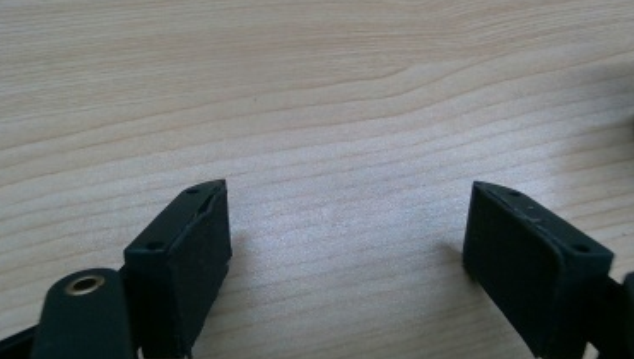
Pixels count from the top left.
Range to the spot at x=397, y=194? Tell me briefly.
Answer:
In this image, the depth of the spot at x=397, y=194 is roughly 11.7cm.
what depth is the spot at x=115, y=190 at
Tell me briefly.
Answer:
The z-distance from the camera to the spot at x=115, y=190 is 11.6cm.
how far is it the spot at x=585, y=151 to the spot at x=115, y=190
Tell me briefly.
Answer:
Between the spot at x=585, y=151 and the spot at x=115, y=190, the distance is 15.6cm.
